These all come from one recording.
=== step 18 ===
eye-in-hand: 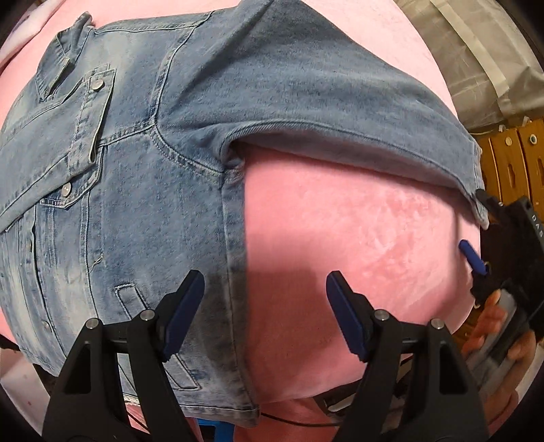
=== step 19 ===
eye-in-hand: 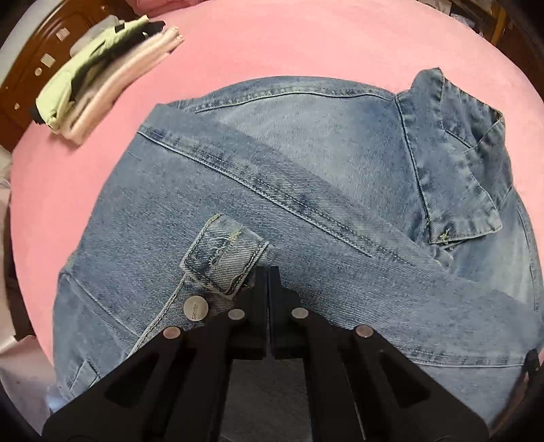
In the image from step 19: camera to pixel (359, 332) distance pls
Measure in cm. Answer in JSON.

{"estimate_cm": 7.0}

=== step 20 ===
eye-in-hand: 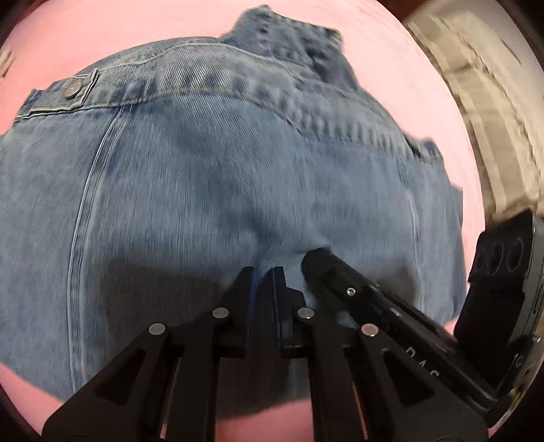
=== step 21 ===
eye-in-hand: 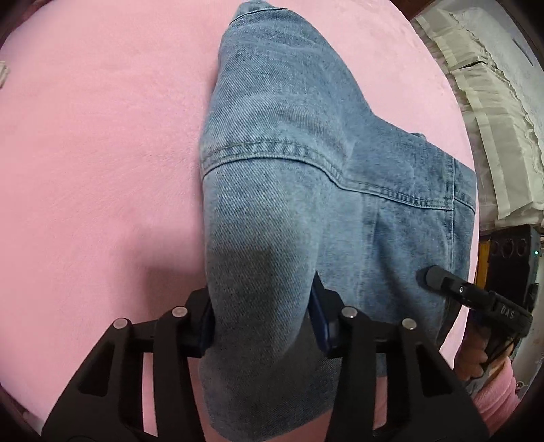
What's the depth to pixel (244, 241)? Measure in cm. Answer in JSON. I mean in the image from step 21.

{"estimate_cm": 8.6}

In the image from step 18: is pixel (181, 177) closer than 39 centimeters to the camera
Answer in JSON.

{"estimate": true}

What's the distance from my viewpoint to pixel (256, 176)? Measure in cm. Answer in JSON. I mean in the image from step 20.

{"estimate_cm": 15.0}

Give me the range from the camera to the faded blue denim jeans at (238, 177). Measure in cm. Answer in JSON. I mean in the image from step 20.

{"estimate_cm": 14.8}

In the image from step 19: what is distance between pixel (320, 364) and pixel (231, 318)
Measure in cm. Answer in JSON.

{"estimate_cm": 4.0}

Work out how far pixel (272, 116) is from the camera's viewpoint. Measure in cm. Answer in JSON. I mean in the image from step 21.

{"estimate_cm": 9.8}

